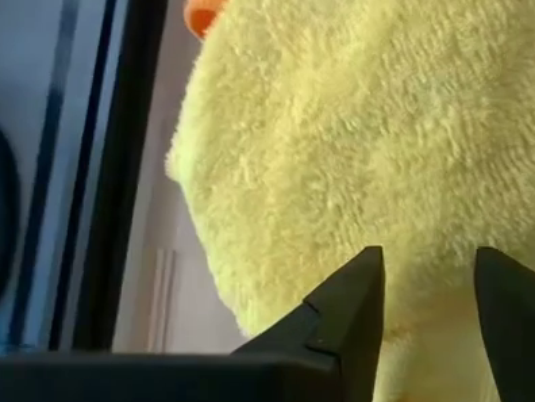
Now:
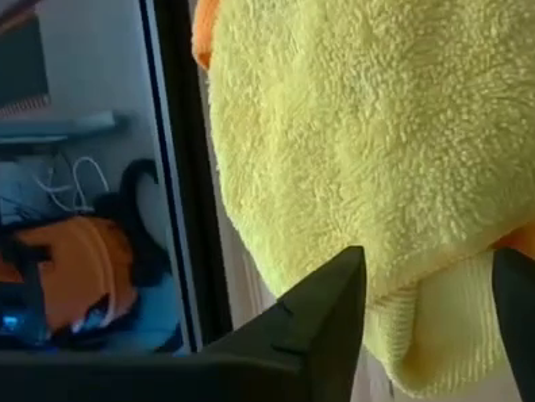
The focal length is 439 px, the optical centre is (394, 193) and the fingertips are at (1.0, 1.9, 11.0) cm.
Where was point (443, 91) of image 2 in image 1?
[519, 128]
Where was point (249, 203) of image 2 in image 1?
[225, 191]
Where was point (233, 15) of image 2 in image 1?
out of view
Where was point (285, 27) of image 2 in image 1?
[338, 13]
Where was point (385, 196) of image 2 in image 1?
[429, 218]
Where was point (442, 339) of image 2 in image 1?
[438, 391]
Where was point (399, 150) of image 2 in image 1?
[458, 175]
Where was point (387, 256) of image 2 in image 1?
[410, 285]
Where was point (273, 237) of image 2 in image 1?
[254, 237]
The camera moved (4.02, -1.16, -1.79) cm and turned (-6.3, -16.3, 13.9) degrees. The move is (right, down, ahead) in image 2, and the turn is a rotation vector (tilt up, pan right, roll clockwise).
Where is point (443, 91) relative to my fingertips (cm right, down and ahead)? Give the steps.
In image 1: (519, 128)
Lens distortion: small
Without the rotation = (519, 128) rotated by (6.3, 16.3, -13.9) degrees = (645, 16)
Shift in x = 645 − 443 = 202 px
Pixels from centre = 645 − 394 = 251 px
Depth = (focal length × move right − pixels from centre × move ahead) / shift = (439 × 4.02 − 251 × (-1.79)) / 202 = (1764.78 − (-449.29)) / 202 = 2214.07 / 202 = 11.0 cm
Right of the camera = (x − centre x) × depth / focal length = (443 − 394) × 11.0 / 439 = 1.2 cm
Down from the camera = (y − centre y) × depth / focal length = (91 − 193) × 11.0 / 439 = -2.6 cm
From the fingertips = (right, down, depth) − fingertips = (1.2, -2.6, 11.0) − (1.0, 1.9, 11.0) = (0.2, -4.5, 0.0) cm
Would closing now pinch that exact spot? no
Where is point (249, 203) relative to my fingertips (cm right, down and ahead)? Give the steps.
In image 1: (225, 191)
Lens distortion: small
Without the rotation = (225, 191) rotated by (6.3, 16.3, -13.9) degrees = (355, 168)
Shift in x = 355 − 249 = 106 px
Pixels from centre = 355 − 394 = -39 px
Depth = (focal length × move right − pixels from centre × move ahead) / shift = (439 × 4.02 − (-39) × (-1.79)) / 106 = (1764.78 − 69.81) / 106 = 1694.97 / 106 = 16.0 cm
Right of the camera = (x − centre x) × depth / focal length = (249 − 394) × 16.0 / 439 = -5.3 cm
Down from the camera = (y − centre y) × depth / focal length = (203 − 193) × 16.0 / 439 = 0.4 cm
From the fingertips = (right, down, depth) − fingertips = (-5.3, 0.4, 16.0) − (1.0, 1.9, 11.0) = (-6.3, -1.5, 5.0) cm
Would closing now pinch that exact spot? no
